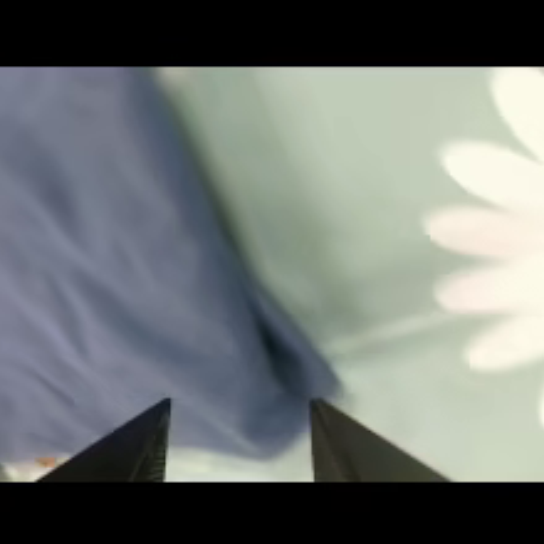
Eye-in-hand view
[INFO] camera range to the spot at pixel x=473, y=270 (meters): 0.18
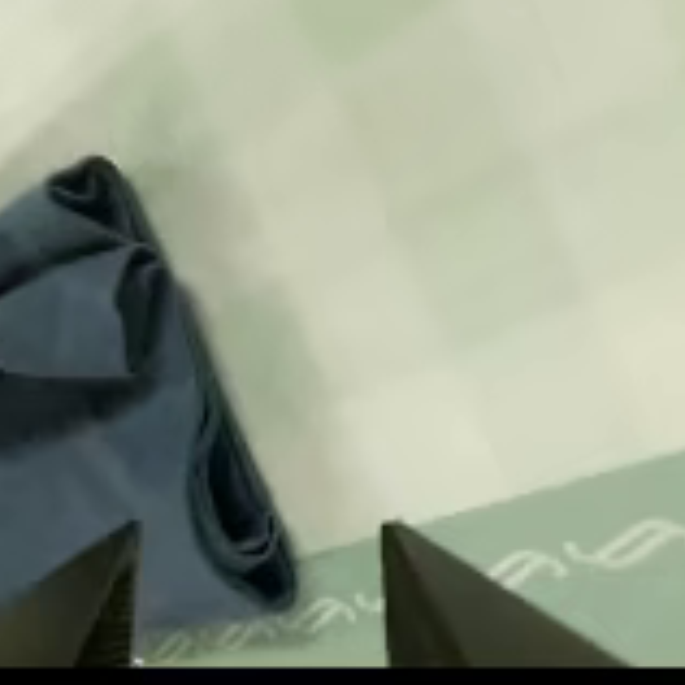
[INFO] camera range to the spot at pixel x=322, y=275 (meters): 0.27
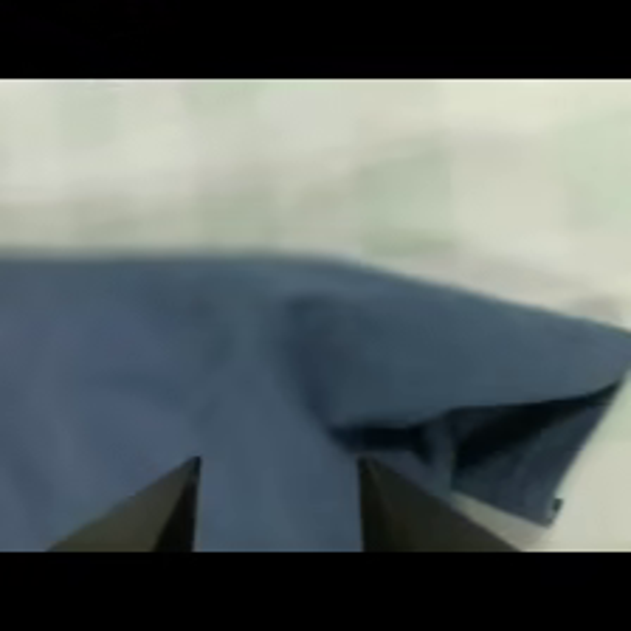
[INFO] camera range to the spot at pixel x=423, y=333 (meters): 0.26
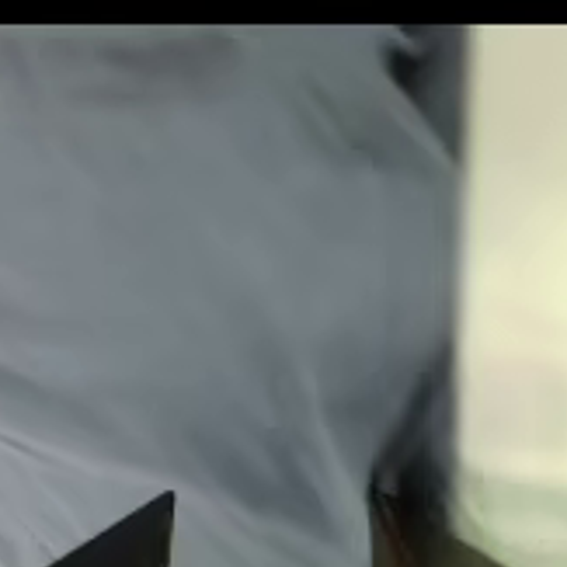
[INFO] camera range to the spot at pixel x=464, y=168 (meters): 0.17
